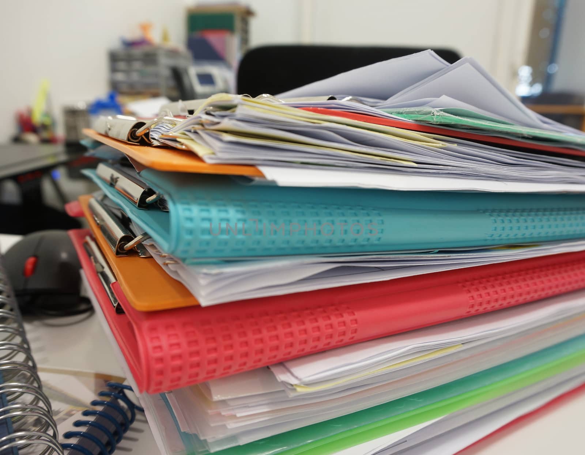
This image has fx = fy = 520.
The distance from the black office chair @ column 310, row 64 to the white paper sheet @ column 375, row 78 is 25 inches.
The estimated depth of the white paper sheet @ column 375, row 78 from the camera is 21 inches.
